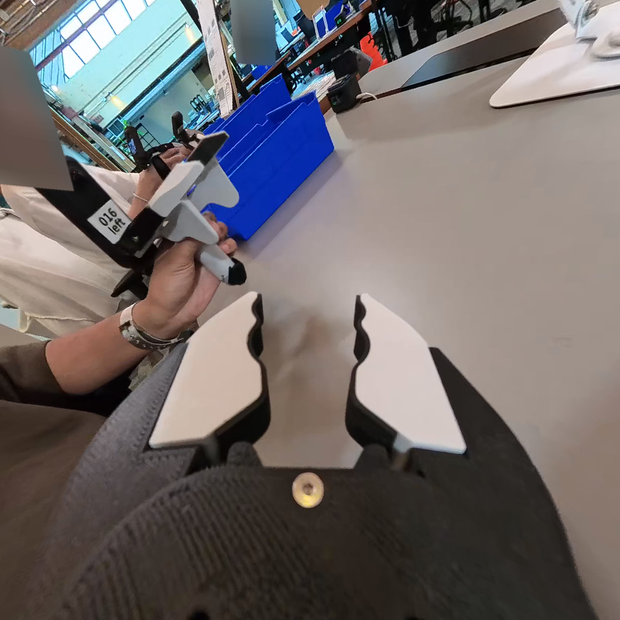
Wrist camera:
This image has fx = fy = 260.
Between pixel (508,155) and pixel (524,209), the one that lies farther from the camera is pixel (508,155).
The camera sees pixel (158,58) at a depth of 499.8 cm.
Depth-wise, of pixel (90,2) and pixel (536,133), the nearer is pixel (536,133).
